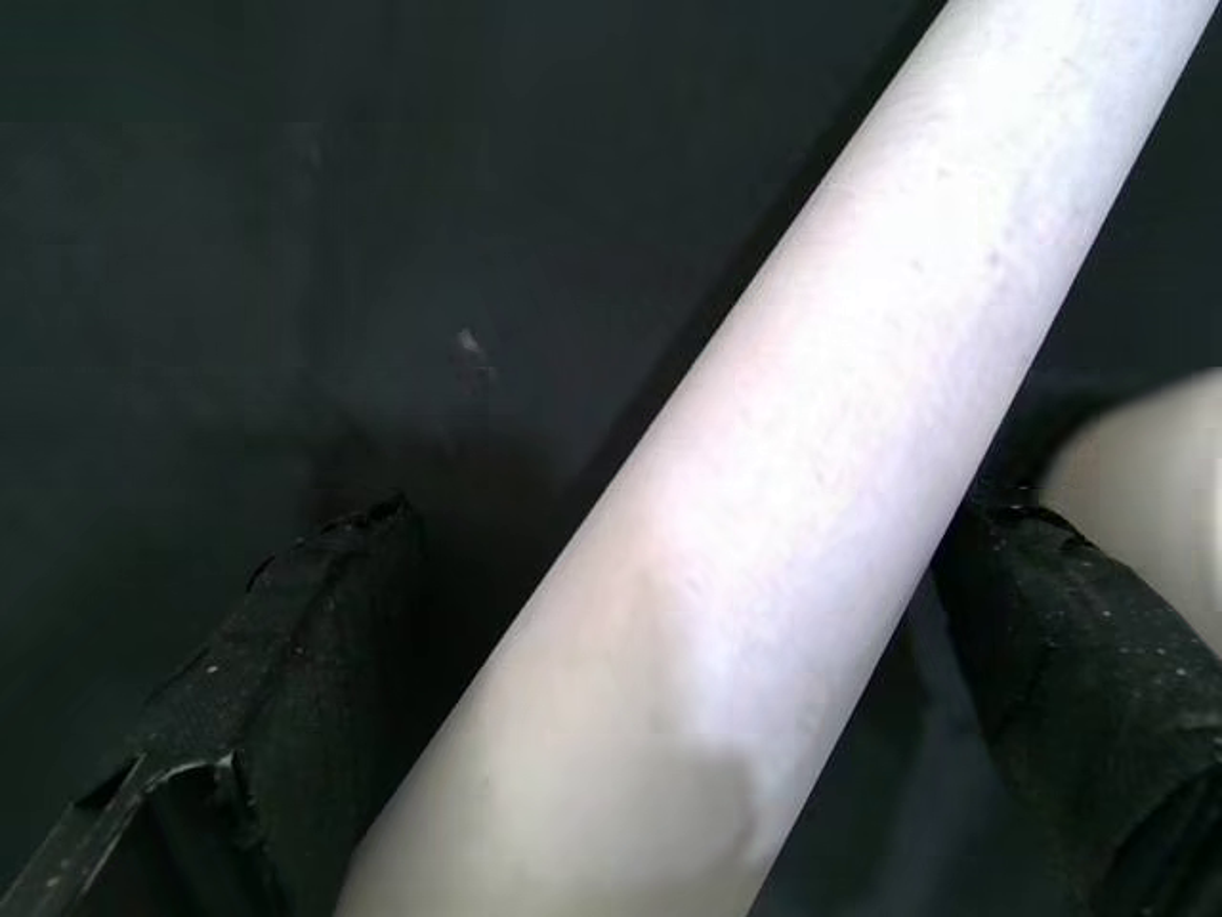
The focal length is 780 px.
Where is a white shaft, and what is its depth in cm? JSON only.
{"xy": [634, 749], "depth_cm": 7.3}
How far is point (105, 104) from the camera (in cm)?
10.6
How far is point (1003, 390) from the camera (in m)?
0.089
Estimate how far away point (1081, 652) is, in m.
0.069
